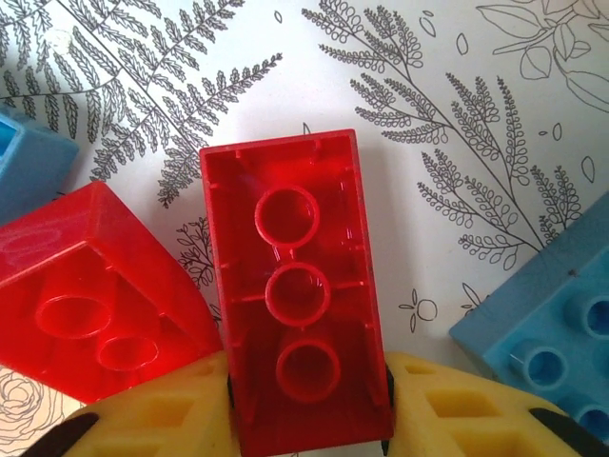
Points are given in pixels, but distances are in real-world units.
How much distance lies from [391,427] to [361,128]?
7.1 cm

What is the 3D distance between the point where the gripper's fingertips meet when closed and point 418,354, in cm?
2.9

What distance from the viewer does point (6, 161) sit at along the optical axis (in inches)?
2.84

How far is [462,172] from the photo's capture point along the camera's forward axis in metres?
0.10

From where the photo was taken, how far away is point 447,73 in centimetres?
9.8

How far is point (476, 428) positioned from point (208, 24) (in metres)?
0.11

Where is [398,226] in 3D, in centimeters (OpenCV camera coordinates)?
(2.4, -0.1, 9.8)

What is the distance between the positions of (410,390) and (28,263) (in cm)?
7.2

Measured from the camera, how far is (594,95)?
0.324 feet

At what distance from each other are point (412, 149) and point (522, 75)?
3.6 centimetres

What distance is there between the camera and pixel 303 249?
8.3 cm

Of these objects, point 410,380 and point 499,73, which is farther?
point 499,73

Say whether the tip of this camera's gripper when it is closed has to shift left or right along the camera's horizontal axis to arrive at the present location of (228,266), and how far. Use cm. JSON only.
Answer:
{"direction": "left", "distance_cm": 1.7}

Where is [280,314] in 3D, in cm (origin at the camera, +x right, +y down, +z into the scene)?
(-0.5, 1.7, 7.3)

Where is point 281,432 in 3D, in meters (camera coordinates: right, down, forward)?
(-0.005, 0.042, 0.077)

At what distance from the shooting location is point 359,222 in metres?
0.08

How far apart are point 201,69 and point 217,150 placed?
0.04m

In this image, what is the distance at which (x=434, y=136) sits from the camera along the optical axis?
0.10 meters

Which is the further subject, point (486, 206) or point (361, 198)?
point (486, 206)

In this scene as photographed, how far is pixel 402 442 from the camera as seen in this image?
0.07m

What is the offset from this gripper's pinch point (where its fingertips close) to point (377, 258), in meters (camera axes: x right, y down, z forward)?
(0.017, -0.028, 0.005)

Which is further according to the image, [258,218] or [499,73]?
[499,73]

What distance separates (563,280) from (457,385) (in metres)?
0.04

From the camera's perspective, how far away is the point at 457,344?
3.90 inches
